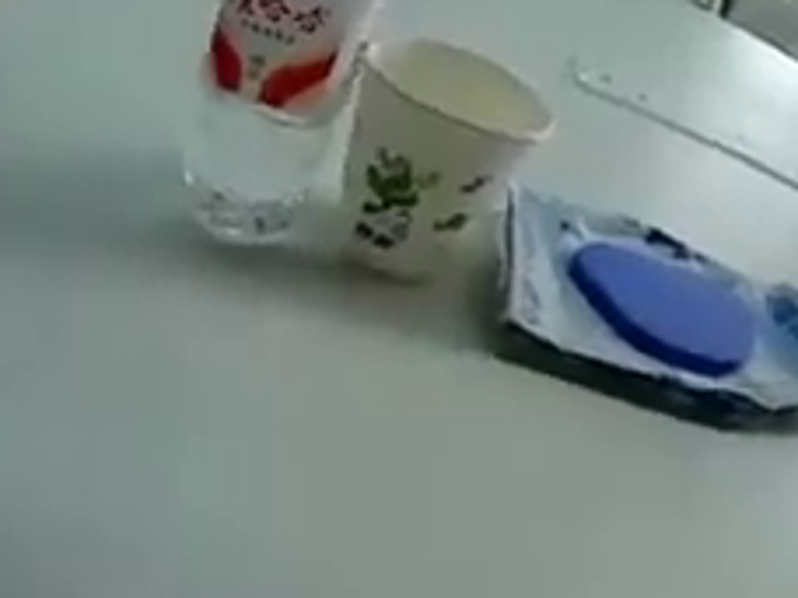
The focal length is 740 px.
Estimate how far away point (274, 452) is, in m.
0.220
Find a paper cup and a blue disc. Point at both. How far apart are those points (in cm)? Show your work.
Paper cup: pixel (446, 127), depth ≈ 24.1 cm
Blue disc: pixel (673, 309), depth ≈ 35.1 cm
Offset in the image plane ≈ 11.3 cm
Depth offset = 35.1 - 24.1 = 11.0 cm
Total distance = sqrt(offset in the image plane^2 + depth offset^2) = sqrt(11.3^2 + 11.0^2) = 15.8 cm
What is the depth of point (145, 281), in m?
0.238
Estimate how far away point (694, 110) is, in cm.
63.2
